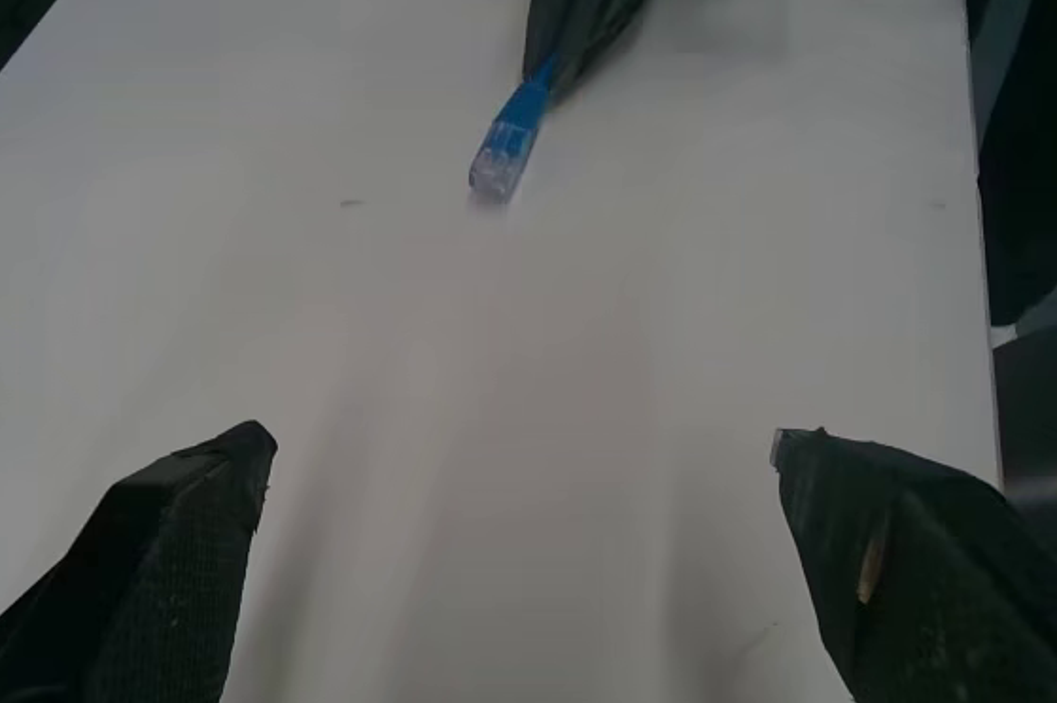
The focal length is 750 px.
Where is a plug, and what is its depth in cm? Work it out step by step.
Position in the image: (502, 150)
Endpoints: (493, 118), (535, 136)
Span in pixels = √((535 − 493)² + (136 − 118)²) = 46 px
Physical span ≈ 1.3 cm
Depth = focal length × physical span / span in pixels = 750 × 1.3 / 46 = 21.2 cm
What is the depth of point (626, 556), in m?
0.144
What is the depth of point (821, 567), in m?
0.088
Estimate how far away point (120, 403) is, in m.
0.176
